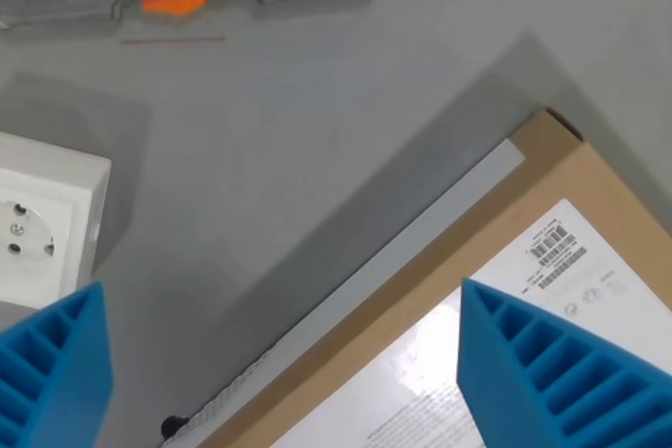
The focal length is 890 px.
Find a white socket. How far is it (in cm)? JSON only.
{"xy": [19, 215], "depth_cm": 38.9}
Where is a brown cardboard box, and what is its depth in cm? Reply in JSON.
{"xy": [561, 168], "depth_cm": 35.4}
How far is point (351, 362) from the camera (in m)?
0.392
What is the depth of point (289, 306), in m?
0.446
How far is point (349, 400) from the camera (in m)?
0.399
